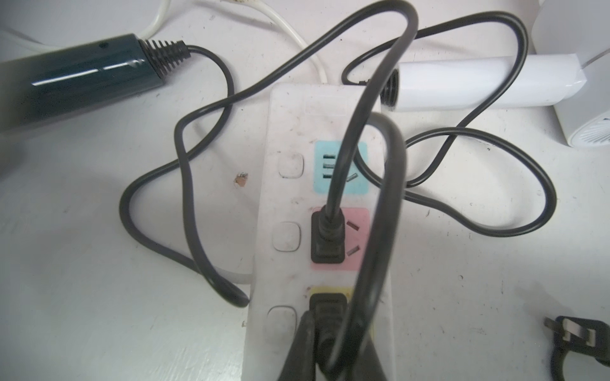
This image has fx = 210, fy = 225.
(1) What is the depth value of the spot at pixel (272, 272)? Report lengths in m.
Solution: About 0.118 m.
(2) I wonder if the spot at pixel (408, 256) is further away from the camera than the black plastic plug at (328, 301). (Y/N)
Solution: Y.
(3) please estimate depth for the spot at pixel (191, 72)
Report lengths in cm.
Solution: About 19.1 cm.
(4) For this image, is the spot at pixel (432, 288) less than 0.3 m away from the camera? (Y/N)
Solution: Y.
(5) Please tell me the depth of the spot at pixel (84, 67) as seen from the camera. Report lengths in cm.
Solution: About 15.2 cm.
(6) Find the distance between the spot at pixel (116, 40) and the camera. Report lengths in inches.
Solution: About 6.1 in.
